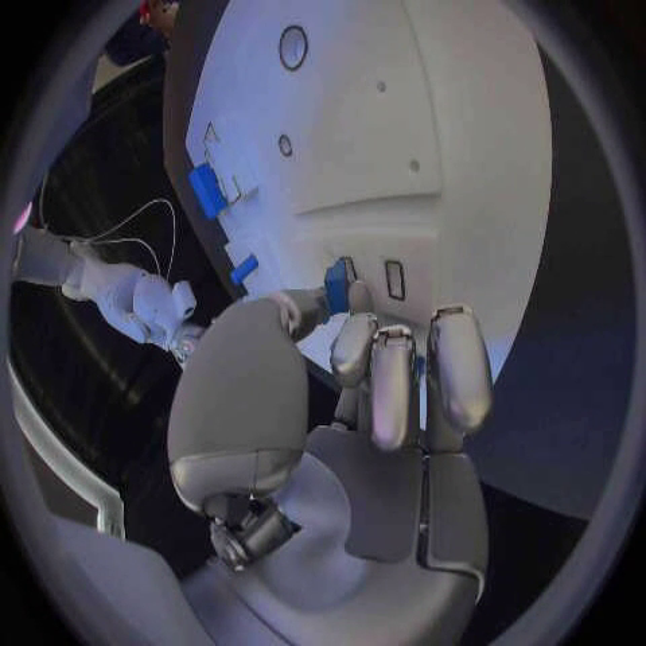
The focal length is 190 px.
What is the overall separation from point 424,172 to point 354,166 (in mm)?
35

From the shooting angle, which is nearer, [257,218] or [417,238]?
[417,238]

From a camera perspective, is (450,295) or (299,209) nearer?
(450,295)

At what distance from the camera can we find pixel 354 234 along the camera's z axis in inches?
4.23

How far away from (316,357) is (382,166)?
10.70 inches

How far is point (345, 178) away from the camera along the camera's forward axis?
0.286ft

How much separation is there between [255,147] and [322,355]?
247 mm

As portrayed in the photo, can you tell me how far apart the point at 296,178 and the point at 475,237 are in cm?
11.0

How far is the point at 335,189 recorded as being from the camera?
0.095 meters

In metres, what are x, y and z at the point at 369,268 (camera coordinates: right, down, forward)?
(0.028, -0.029, 0.115)

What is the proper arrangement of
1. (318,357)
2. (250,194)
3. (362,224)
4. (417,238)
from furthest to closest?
(318,357) → (250,194) → (362,224) → (417,238)

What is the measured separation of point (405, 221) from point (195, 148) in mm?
297

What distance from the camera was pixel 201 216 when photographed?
34.7cm

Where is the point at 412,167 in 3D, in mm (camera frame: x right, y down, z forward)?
(38, -54, 63)

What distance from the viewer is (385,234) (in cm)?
9.3

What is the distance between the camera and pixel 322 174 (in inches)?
3.70

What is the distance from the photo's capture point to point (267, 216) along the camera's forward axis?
165 mm

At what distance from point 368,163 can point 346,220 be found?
0.038 m

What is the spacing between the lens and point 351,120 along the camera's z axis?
2.55 inches

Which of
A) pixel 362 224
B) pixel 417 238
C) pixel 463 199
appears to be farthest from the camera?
pixel 362 224

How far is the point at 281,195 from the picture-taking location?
0.134 metres

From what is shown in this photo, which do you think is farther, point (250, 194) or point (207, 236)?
point (207, 236)

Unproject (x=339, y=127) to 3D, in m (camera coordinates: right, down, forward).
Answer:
(0.007, -0.078, 0.070)
